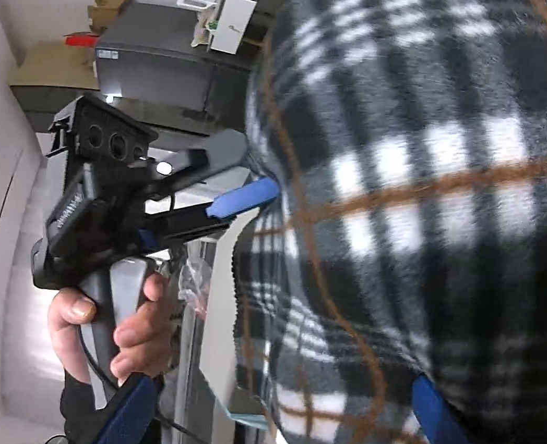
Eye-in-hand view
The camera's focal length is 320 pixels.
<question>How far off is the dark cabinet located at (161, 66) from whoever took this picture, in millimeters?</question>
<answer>1691 mm</answer>
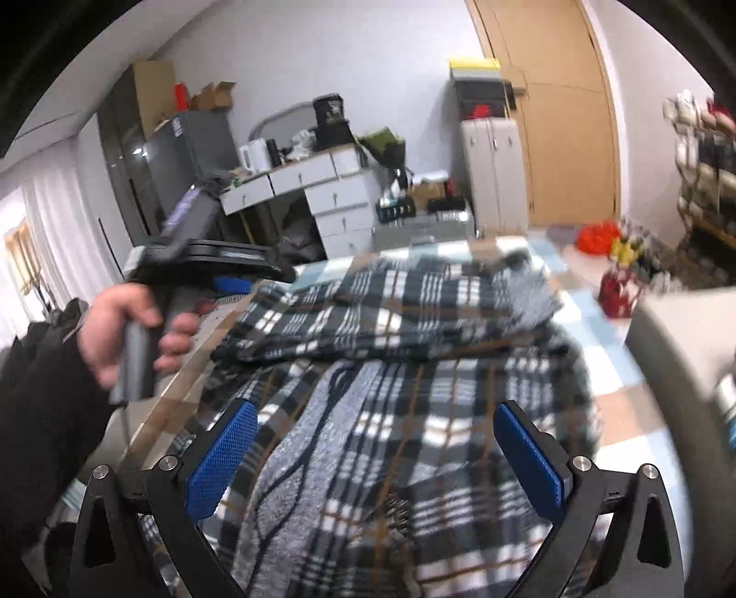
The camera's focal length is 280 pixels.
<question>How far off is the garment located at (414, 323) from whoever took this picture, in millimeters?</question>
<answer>355 mm</answer>
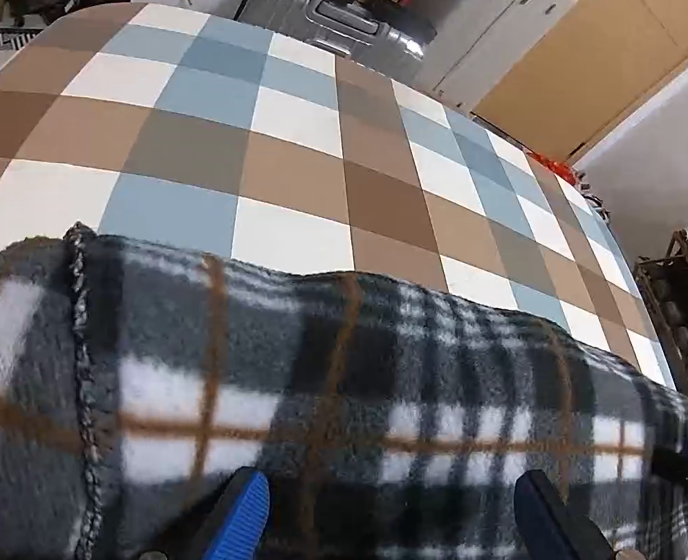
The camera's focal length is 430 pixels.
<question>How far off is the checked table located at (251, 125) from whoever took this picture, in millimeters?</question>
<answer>247 mm</answer>
